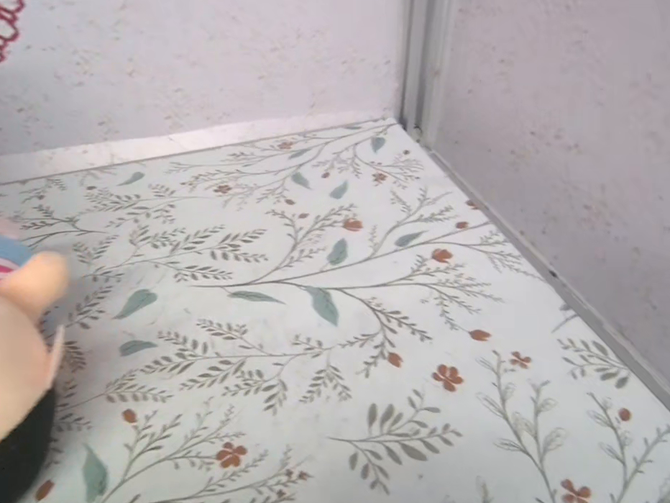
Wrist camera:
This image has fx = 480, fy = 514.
Q: How far away from the viewer does the spot at (633, 59) sit?
A: 32.5 cm
Q: How far away from the viewer does the spot at (97, 139) sit?
A: 50.6 cm
Q: How far away from the viewer does the spot at (29, 47) sit?
A: 44.8 cm
